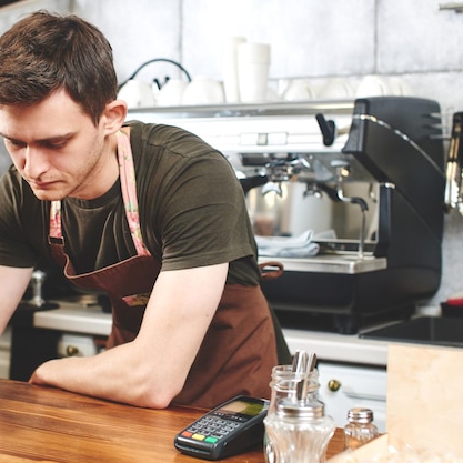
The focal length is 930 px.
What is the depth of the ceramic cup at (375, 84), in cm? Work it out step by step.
Opposite edges: (355, 91), (390, 89)
Physical span ≈ 10.1 cm
Apparent span = sqrt((390 - 355)^2 + (91 - 89)^2) = 35 px
Depth = focal length * physical span / apparent span = 930 * 10.1 / 35 = 268.4 cm
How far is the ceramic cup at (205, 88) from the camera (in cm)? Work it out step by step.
Opposite edges: (182, 94), (223, 94)
Physical span ≈ 13.0 cm
Apparent span = 223 - 182 = 41 px
Depth = focal length * physical span / apparent span = 930 * 13.0 / 41 = 294.9 cm
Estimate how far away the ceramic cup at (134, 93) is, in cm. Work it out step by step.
Opposite edges: (117, 96), (154, 96)
Physical span ≈ 12.2 cm
Apparent span = 154 - 117 = 37 px
Depth = focal length * physical span / apparent span = 930 * 12.2 / 37 = 306.6 cm
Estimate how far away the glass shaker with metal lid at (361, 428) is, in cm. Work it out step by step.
Opposite edges: (357, 407), (357, 448)
Physical span ≈ 5.1 cm
Apparent span = 448 - 407 = 41 px
Depth = focal length * physical span / apparent span = 930 * 5.1 / 41 = 115.7 cm
